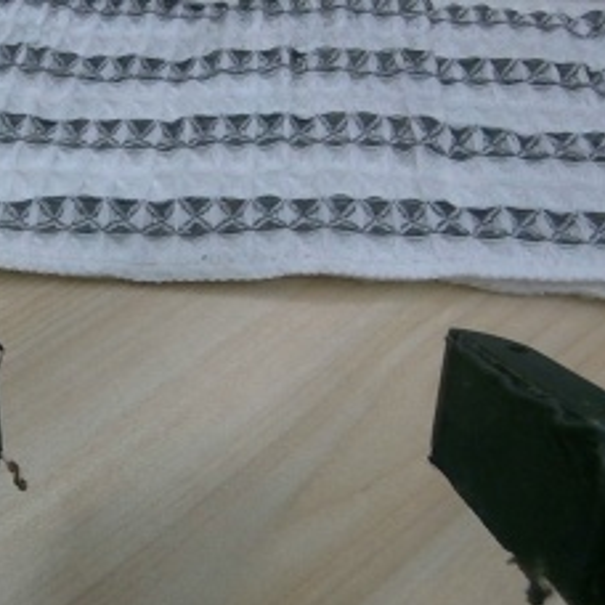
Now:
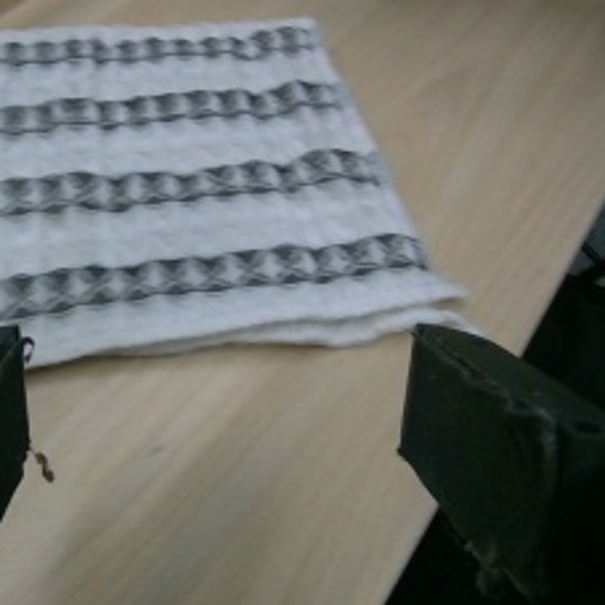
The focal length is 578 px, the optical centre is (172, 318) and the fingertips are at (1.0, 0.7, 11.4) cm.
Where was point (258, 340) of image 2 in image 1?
out of view
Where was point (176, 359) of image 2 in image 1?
[519, 300]
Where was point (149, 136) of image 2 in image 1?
[487, 95]
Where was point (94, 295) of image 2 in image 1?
[446, 228]
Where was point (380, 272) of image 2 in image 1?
out of view
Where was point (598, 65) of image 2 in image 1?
out of view
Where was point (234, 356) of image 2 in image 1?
[577, 308]
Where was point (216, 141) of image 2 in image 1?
[556, 109]
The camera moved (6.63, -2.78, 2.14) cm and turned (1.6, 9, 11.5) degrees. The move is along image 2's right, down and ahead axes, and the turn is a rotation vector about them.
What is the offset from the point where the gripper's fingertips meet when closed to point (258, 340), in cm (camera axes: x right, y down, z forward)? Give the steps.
Match in image 1: out of view, so can't triangulate
Estimated depth: about 14.9 cm
Right of the camera = (x - centre x) * depth / focal length = (258 - 172) * 14.9 / 578 = 2.2 cm
Down from the camera = (y - centre y) * depth / focal length = (340 - 318) * 14.9 / 578 = 0.6 cm
Offset = (right, down, depth) - fingertips = (2.2, 0.6, 14.9) - (1.0, 0.7, 11.4) = (1.2, -0.1, 3.5) cm
If I closed now, would that point be between the fingertips? no
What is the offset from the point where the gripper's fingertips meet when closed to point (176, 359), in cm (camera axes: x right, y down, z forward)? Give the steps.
Match in image 1: (519, 300)
Lens distortion: small
With the camera's turn undone = (519, 300) rotated by (-1.6, -9, -11.5) degrees = (397, 262)
Parallax in x = 397 - 176 = 221 px
Pixels from centre = 397 - 172 = 225 px
Depth = (focal length * move right - pixels from centre * move ahead) / parallax = (578 * 6.63 - 225 * 2.14) / 221 = (3832.14 - 481.5) / 221 = 3350.64 / 221 = 15.2 cm
Right of the camera = (x - centre x) * depth / focal length = (176 - 172) * 15.2 / 578 = 0.1 cm
Down from the camera = (y - centre y) * depth / focal length = (359 - 318) * 15.2 / 578 = 1.1 cm
Offset = (right, down, depth) - fingertips = (0.1, 1.1, 15.2) - (1.0, 0.7, 11.4) = (-0.9, 0.4, 3.8) cm
If I closed now, would that point be between the fingertips? no
